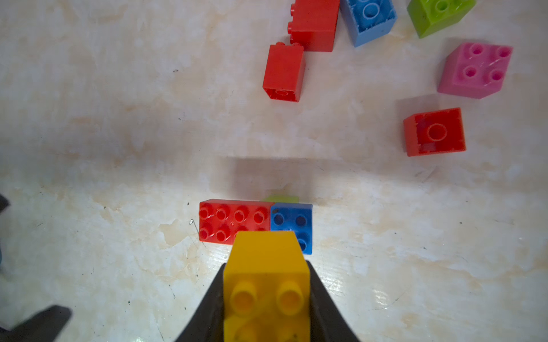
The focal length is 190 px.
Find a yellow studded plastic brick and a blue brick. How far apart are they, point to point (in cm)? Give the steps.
Yellow studded plastic brick: pixel (267, 272), depth ≈ 7.2 cm
Blue brick: pixel (290, 215), depth ≈ 14.7 cm
Gap in the image plane ≈ 1.8 cm
Depth gap = 14.7 − 7.2 = 7.5 cm
Distance = √(gap in the image plane² + depth gap²) = √(1.8² + 7.5²) = 7.7 cm
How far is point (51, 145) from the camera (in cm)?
30.8
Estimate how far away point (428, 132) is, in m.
0.16
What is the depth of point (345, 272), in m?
0.19
